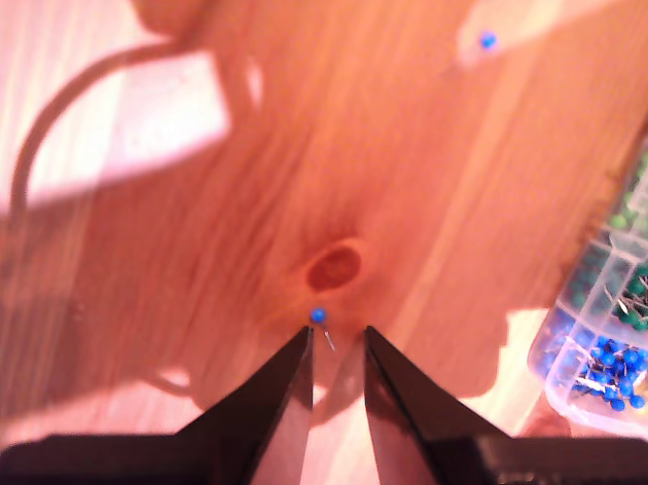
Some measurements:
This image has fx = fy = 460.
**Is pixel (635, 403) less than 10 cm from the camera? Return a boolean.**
false

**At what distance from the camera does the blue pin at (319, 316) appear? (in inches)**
Around 5.2 in.

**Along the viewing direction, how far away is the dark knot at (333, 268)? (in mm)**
I'd say 129 mm.

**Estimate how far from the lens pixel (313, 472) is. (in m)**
0.147 m, roughly.

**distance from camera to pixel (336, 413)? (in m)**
Somewhere near 0.142 m.

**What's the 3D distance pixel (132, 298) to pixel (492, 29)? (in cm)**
~11.6 cm

